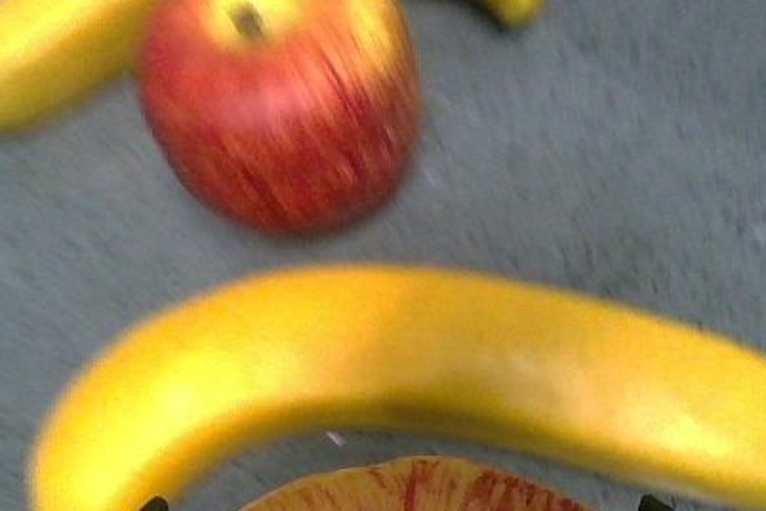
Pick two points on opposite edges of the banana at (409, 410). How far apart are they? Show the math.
True size ≈ 16.6 cm
Edge pixels: (28, 468), (765, 357)
Size in the image = √((765 − 28)² + (468 − 357)²) = 745 px
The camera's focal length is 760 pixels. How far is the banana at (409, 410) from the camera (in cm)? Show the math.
Distance = focal length × true size ÷ size in the image = 760 × 16.6 ÷ 745 = 16.9 cm
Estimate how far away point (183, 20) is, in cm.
17.7
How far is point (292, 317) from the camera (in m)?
0.172
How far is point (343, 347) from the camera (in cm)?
16.7
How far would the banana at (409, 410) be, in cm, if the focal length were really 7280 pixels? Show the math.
Distance = focal length × true size ÷ size in the image = 7280 × 16.6 ÷ 745 = 162.2 cm
